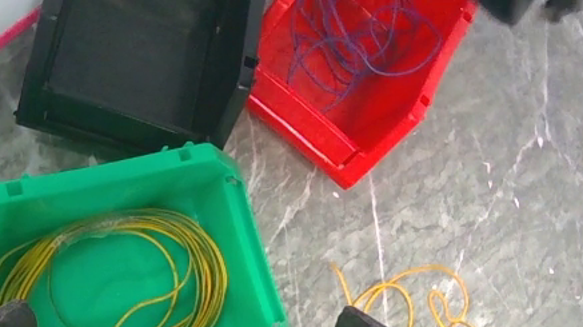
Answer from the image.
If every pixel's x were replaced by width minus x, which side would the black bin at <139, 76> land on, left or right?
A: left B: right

B

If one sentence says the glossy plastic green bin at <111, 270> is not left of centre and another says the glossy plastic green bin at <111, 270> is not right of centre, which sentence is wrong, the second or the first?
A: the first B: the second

A

